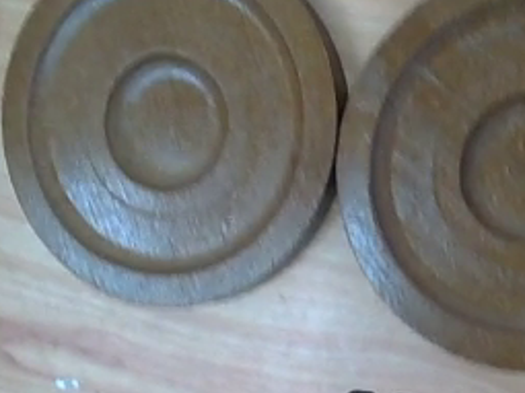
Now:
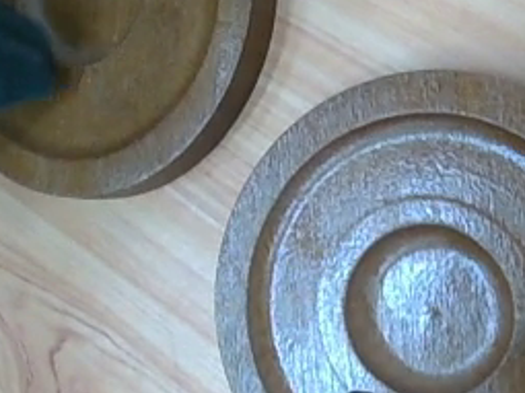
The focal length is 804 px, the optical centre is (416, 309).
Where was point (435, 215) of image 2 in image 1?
[150, 47]
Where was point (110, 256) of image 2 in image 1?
out of view
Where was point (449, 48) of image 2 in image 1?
out of view
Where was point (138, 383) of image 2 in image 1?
out of view
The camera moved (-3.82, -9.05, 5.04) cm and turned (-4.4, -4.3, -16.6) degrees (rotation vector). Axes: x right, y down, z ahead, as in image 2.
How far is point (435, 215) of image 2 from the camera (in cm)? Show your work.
In image 1: (150, 47)
Lens distortion: small
With the camera's turn undone = (150, 47) rotated by (4.4, 4.3, 16.6) degrees = (303, -75)
Shift in y = -75 - 215 = -290 px
Pixels from centre = -75 - 309 = -384 px
Depth = (focal length * move down - pixels from centre * move ahead) / shift = (804 * (-9.05) - (-384) * 5.04) / (-290) = (-7276.2 - (-1935.36)) / (-290) = -5340.84 / (-290) = 18.4 cm
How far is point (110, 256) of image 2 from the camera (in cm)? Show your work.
In image 1: out of view, so can't triangulate
Estimated depth: about 22.4 cm
